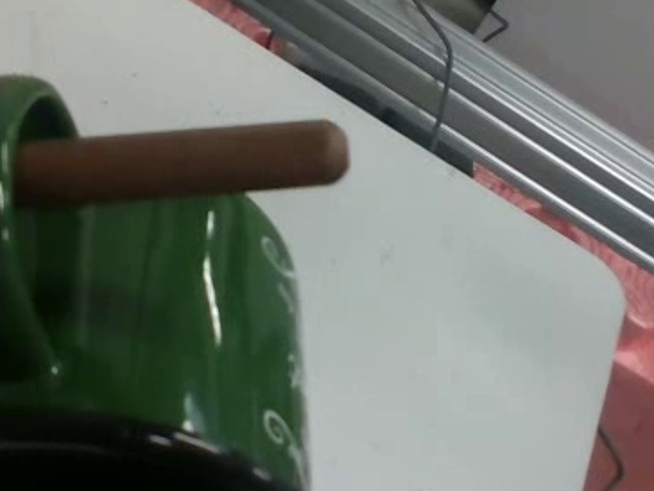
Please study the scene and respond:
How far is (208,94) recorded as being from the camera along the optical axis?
24.43 inches

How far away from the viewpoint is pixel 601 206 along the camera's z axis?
2.806ft

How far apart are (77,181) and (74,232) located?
22mm

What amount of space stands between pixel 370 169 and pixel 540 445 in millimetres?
188

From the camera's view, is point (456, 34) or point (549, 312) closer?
point (549, 312)

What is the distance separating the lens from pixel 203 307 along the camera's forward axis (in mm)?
172

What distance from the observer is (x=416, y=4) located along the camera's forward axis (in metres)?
0.862

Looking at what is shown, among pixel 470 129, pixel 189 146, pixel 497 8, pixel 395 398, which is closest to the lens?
pixel 189 146

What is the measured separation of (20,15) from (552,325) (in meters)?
0.341

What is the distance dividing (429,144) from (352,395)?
38.9 cm

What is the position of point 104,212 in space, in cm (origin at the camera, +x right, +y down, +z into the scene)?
(-3.6, -0.5, 17.5)

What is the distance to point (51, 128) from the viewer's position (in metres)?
0.174

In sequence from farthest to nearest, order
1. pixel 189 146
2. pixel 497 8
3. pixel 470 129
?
pixel 497 8 > pixel 470 129 > pixel 189 146

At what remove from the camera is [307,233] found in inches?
22.81

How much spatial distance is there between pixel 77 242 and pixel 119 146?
0.025 m

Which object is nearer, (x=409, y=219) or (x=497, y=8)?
(x=409, y=219)

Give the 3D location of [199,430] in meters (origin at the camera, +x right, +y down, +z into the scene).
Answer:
(-0.018, 0.026, 0.153)

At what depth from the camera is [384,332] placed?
1.834ft

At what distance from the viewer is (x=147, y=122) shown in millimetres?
585

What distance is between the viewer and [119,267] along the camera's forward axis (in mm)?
168

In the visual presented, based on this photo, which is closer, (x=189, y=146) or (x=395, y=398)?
(x=189, y=146)

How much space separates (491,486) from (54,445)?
40.5 cm

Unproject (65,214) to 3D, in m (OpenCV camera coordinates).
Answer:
(-0.042, -0.005, 0.173)
